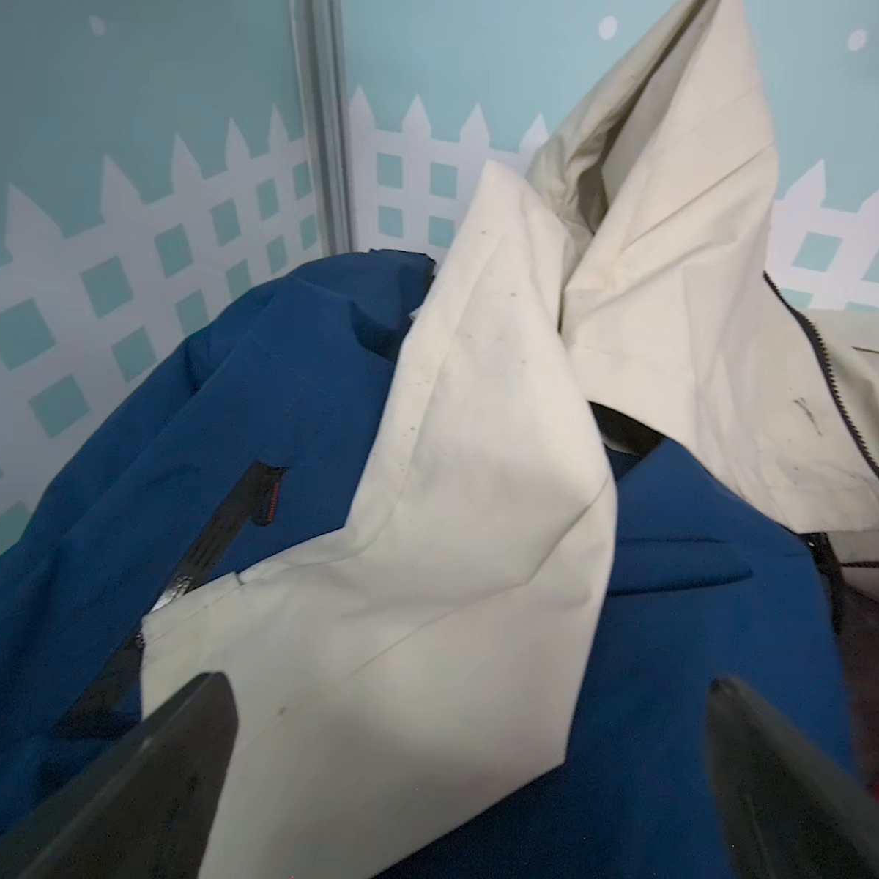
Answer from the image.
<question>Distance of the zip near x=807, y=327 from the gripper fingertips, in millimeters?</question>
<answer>About 347 millimeters</answer>
